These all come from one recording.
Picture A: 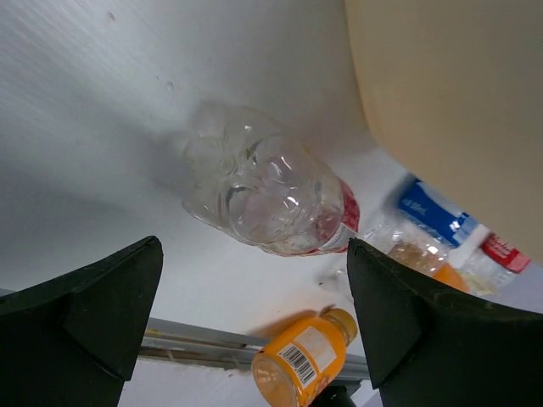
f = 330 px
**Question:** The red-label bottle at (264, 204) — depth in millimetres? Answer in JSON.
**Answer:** {"result_mm": 137}

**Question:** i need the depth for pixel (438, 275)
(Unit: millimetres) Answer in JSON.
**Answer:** {"result_mm": 366}

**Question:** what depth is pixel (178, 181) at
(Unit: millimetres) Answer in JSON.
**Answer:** {"result_mm": 181}

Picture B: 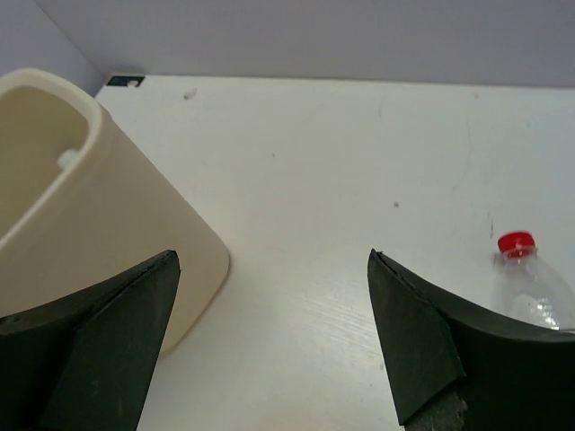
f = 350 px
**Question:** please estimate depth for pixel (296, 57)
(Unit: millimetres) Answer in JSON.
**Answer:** {"result_mm": 583}

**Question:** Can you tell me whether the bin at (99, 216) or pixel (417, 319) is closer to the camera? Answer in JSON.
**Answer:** {"result": "pixel (417, 319)"}

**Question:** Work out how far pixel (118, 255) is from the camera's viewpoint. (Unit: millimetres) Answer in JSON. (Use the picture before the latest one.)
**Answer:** {"result_mm": 116}

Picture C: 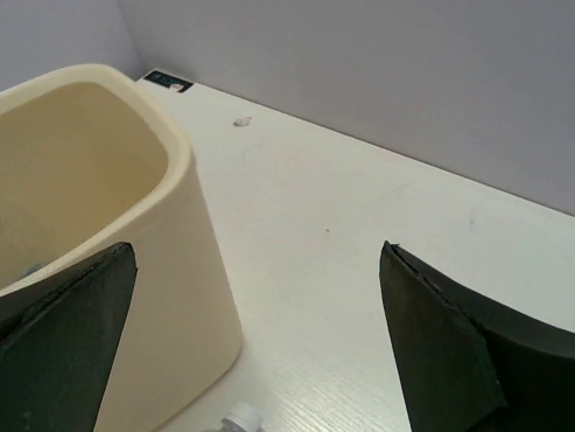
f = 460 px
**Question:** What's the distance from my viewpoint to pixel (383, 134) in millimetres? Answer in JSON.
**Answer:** {"result_mm": 642}

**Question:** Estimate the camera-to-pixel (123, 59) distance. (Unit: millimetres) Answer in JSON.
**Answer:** {"result_mm": 861}

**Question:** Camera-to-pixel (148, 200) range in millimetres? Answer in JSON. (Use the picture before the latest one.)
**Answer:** {"result_mm": 315}

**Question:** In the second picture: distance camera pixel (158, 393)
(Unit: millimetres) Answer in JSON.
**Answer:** {"result_mm": 424}

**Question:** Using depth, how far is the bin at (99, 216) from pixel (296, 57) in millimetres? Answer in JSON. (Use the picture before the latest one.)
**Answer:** {"result_mm": 438}

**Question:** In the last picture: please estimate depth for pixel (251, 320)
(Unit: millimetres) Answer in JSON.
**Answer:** {"result_mm": 503}

